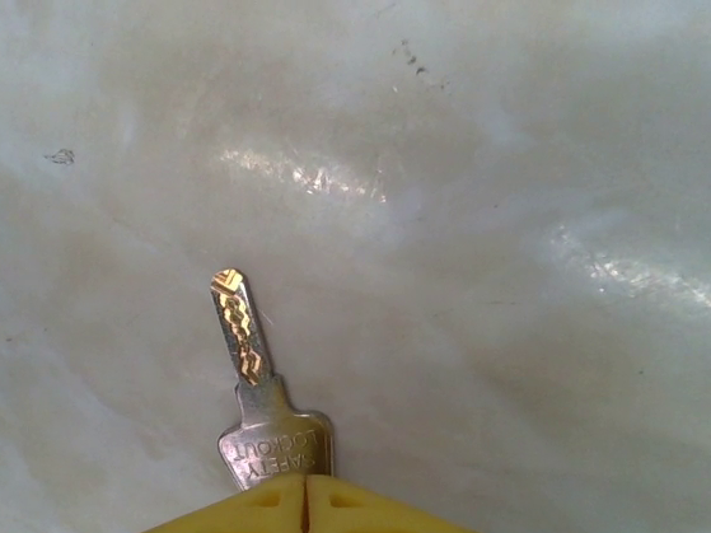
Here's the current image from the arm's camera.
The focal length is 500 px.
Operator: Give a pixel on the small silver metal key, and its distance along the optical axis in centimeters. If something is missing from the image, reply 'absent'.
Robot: (x=260, y=394), 10.0 centimetres
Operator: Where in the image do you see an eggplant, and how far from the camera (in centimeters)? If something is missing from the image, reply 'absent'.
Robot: absent
